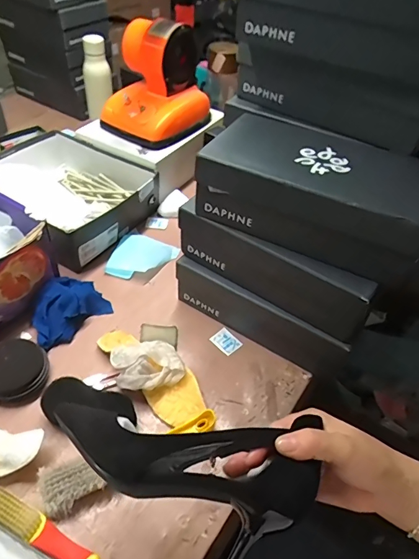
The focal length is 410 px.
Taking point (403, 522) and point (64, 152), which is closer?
point (403, 522)

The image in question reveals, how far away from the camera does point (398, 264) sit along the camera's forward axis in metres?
0.508

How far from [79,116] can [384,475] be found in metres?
1.115

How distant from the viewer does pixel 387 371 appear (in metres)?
1.051

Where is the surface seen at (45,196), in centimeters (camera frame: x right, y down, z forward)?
(-31.7, -15.9, 79.1)

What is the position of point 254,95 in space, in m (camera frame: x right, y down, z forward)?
(0.070, -0.288, 0.645)

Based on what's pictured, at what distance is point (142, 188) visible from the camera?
2.585ft

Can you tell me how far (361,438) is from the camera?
34.5cm

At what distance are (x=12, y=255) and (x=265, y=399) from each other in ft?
1.399

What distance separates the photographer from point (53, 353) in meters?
0.645

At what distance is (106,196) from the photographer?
86.3 centimetres

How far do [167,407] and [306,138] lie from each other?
0.431 m

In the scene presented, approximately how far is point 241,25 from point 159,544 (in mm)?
662

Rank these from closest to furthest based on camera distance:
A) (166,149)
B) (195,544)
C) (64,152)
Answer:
(195,544) < (166,149) < (64,152)

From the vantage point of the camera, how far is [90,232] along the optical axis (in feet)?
2.424

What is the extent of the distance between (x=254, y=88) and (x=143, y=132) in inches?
11.90

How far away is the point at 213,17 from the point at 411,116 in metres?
0.811

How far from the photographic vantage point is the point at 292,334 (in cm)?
61.6

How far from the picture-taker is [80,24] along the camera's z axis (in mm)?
974

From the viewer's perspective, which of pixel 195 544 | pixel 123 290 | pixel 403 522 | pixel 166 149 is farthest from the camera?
pixel 166 149

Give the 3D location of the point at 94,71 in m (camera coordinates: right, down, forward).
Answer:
(-0.278, -0.501, 0.986)

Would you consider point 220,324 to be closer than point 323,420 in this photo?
No

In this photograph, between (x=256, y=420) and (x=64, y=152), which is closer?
(x=256, y=420)
